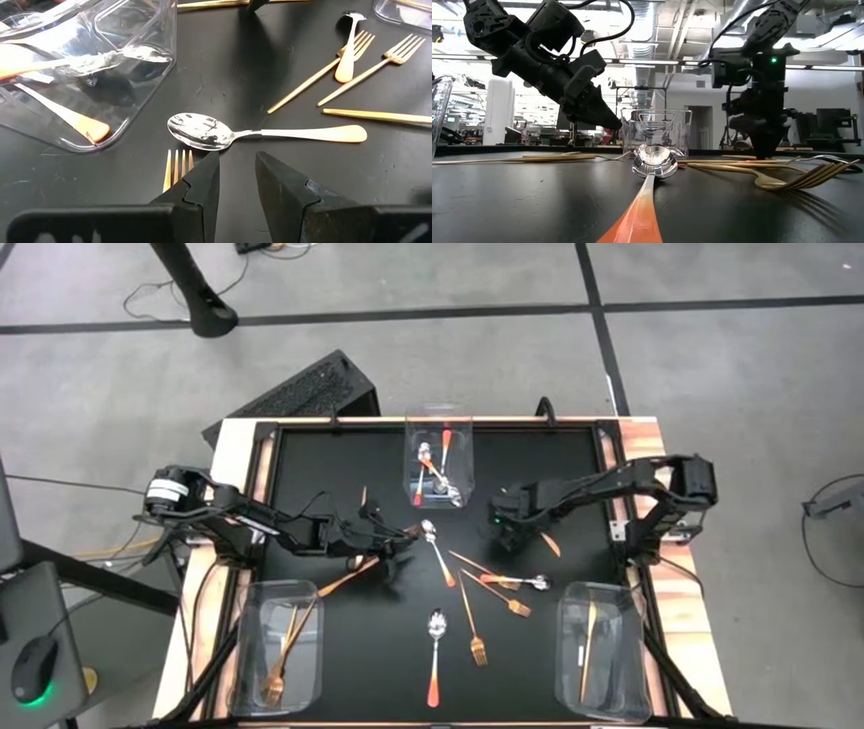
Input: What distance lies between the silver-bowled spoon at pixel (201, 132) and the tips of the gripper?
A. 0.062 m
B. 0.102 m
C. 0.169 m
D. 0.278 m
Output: A. 0.062 m
